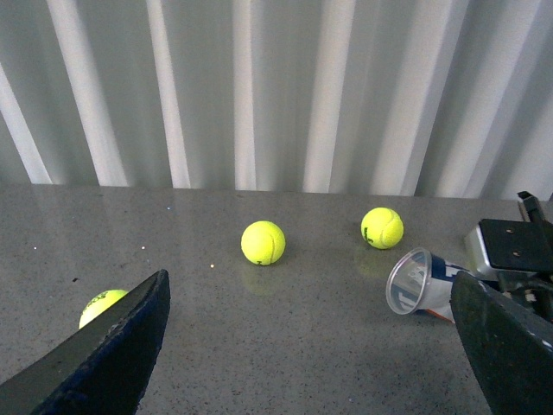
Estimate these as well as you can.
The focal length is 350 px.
Question: Estimate depth: point column 363, row 173. Answer in mm. Roughly is fine. Tell me briefly.
Answer: Close to 743 millimeters.

Question: How far off is point column 149, row 386 from whoever took this picture? Answer in mm. Roughly is fine. Answer in a sentence.
Answer: The camera is 359 millimeters from point column 149, row 386.

Question: Compute the depth of point column 378, row 248 in camera coordinates. Answer in mm. Roughly is fine. Answer in a sentence.
Answer: The camera is 582 millimeters from point column 378, row 248.

Question: Which one's further back, point column 498, row 331 or point column 365, row 373? Answer in a sentence.
Answer: Point column 365, row 373, it's more distant.

Question: How far into the scene is point column 258, row 250, counting from the camera? Answer in mm. Roughly is fine. Answer in a sentence.
Answer: Its depth is about 506 millimeters.

Question: What's the depth to point column 485, row 310? Answer in mm. Roughly is fine. Answer in a sentence.
Answer: Its depth is about 85 millimeters.

Question: Quick check: how far is point column 365, row 373 from point column 498, row 331? Answer in mm. Roughly is fine. Tell me briefly.
Answer: About 344 millimeters.

